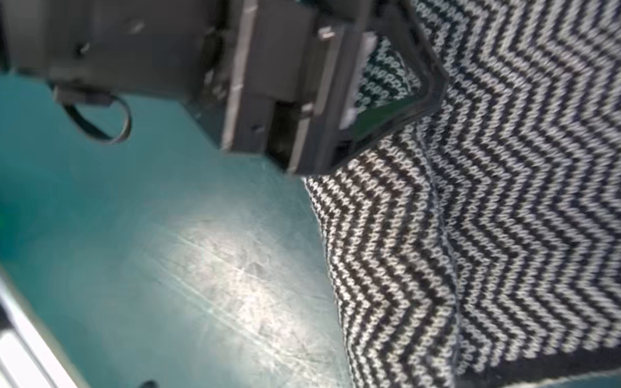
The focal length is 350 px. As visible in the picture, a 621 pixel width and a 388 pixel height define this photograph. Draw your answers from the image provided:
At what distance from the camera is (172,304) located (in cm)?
25.3

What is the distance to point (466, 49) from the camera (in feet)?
0.697

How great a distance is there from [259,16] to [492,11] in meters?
0.168

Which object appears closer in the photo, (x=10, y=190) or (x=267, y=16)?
(x=267, y=16)

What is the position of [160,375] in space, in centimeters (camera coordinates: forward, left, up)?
(25.2, 11.4, -12.9)

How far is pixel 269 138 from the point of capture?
0.123 meters

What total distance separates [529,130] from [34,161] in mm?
357

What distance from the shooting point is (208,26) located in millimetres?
108

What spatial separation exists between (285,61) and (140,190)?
19.3 cm

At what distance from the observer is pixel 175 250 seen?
254 mm

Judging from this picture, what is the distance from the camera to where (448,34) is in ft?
0.701

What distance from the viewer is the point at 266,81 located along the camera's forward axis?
11.3 cm

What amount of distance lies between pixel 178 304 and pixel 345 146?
185 millimetres

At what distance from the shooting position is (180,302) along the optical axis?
252 mm

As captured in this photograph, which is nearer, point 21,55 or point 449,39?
point 21,55

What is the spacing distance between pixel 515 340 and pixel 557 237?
60 mm

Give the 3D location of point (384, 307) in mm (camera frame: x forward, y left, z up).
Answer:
(189, -40, -59)

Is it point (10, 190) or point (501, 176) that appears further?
point (10, 190)

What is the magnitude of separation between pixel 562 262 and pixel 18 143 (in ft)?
1.311

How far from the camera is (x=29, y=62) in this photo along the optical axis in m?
0.094

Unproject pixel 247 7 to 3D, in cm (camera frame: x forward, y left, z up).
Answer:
(10.6, 1.9, 5.1)

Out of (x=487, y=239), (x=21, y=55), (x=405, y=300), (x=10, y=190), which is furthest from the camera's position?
(x=10, y=190)

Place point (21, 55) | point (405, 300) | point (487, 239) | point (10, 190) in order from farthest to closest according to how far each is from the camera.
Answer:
point (10, 190) > point (487, 239) > point (405, 300) > point (21, 55)
